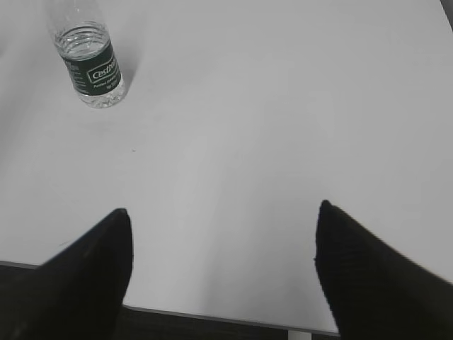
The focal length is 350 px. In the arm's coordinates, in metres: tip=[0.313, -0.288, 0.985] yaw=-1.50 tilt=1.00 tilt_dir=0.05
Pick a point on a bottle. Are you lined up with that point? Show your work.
Bottle: at (90, 59)
Going straight down, the gripper lands at: (215, 320)
Offset right in the image ≈ -0.132 m
Offset up in the image ≈ 0.244 m
Image right, in the arm's axes = (cos(yaw), sin(yaw)) = (cos(-1.50), sin(-1.50)) = (0.071, -0.997)
Image up, in the arm's axes = (-sin(yaw), cos(yaw)) = (0.997, 0.071)
Move = offset right × image right + offset up × image up = -0.132 × (0.071, -0.997) + 0.244 × (0.997, 0.071) = (0.234, 0.149) m
New position = tip + move = (0.313, -0.288) + (0.234, 0.149) = (0.547, -0.139) m
Length of the move = √(0.234² + 0.149²) = 0.277 m
Lined up (within 0.02 m)? 0.277 ≥ 0.02, so no
